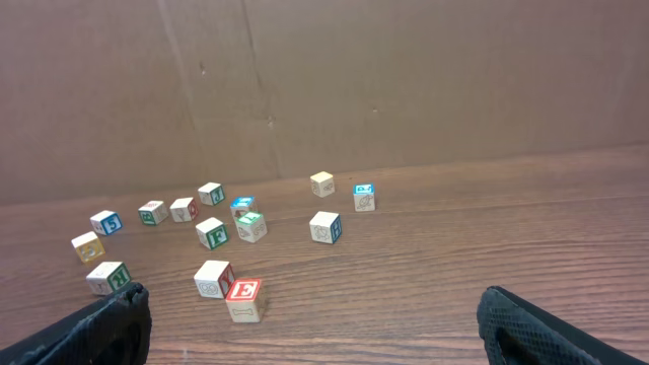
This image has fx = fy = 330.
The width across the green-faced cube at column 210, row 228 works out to 4 centimetres.
